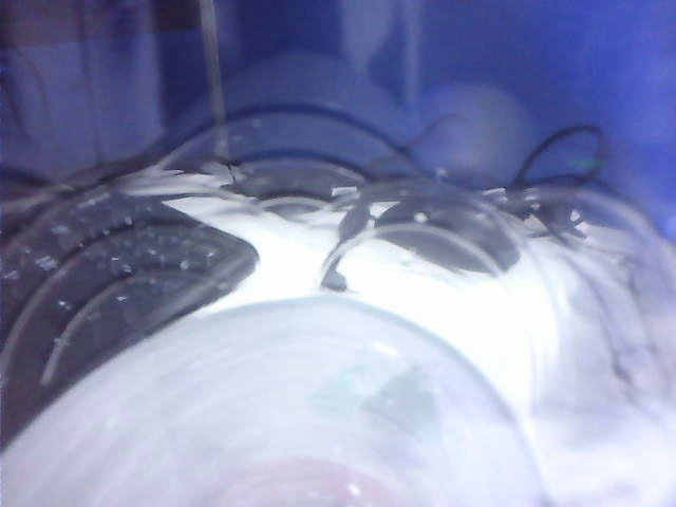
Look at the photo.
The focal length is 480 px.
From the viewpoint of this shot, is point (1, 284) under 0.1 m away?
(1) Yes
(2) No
2
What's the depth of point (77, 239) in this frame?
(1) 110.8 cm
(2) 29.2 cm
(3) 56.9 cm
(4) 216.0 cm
2
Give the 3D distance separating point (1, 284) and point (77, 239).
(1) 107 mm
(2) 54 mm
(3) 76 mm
2
